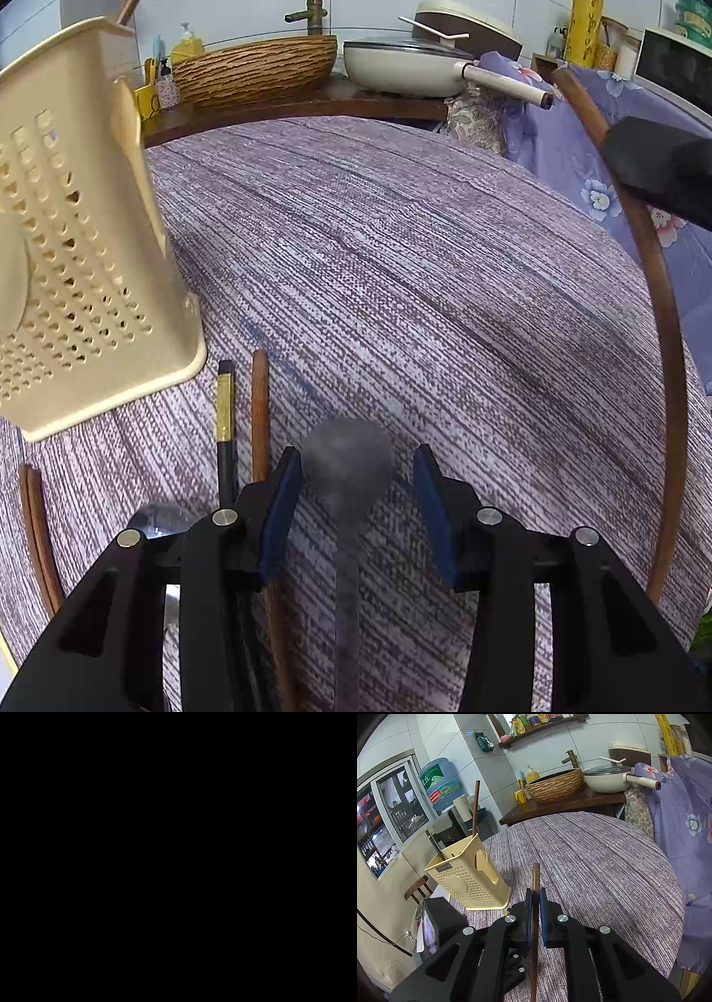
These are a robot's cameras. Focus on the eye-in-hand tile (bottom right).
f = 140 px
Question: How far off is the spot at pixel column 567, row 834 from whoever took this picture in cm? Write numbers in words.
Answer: forty centimetres

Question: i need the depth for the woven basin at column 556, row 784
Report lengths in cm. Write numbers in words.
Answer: sixty-three centimetres

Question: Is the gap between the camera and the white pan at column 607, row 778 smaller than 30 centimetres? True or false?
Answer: false

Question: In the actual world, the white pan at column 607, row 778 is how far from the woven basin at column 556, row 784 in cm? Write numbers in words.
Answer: twenty-seven centimetres

